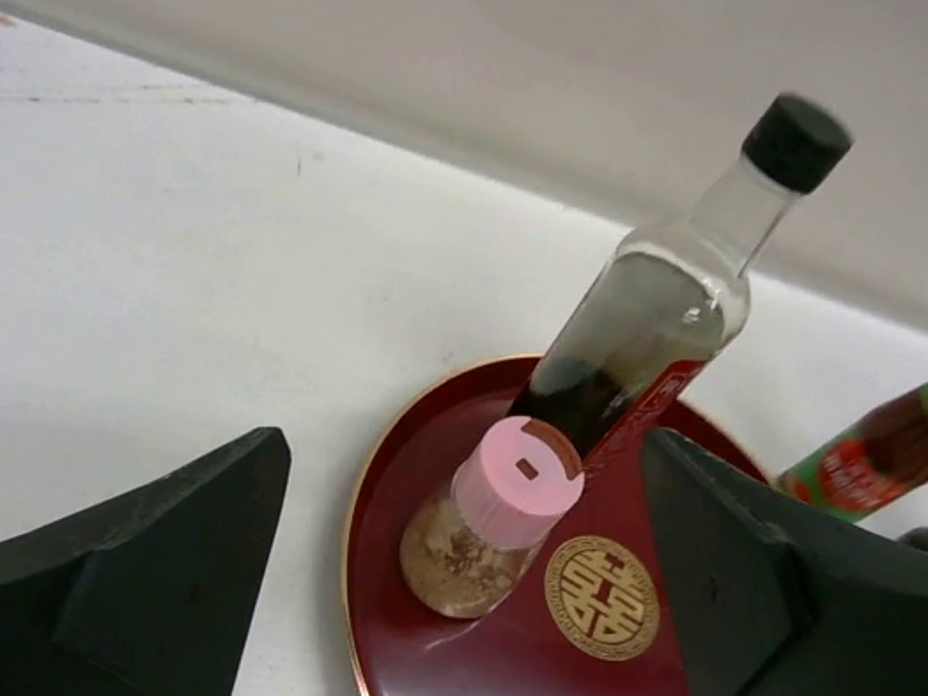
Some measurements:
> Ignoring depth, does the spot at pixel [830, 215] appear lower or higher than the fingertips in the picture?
The spot at pixel [830, 215] is higher in the picture.
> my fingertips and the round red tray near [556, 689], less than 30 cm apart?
yes
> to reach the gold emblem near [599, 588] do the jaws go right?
yes
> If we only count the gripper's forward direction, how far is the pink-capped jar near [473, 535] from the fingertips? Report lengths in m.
About 0.049 m.
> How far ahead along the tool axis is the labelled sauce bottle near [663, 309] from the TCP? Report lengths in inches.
About 4.6 in, forward only.
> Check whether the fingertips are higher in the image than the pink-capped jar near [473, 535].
Yes.
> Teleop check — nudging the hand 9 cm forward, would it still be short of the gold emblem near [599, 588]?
no
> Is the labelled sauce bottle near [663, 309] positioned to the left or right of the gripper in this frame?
It's right for the labelled sauce bottle near [663, 309].
